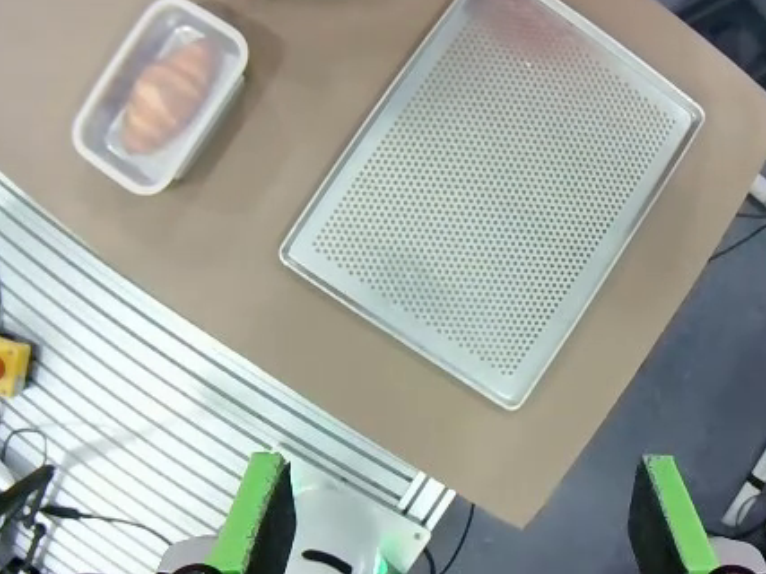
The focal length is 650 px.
Prompt: Planning a pinch grasp: is the perforated metal tray narrower than the 53 centimeters finger gap?
Response: Yes

Prompt: Quick one: depth of the perforated metal tray (cm)?
Response: Around 68.6 centimeters

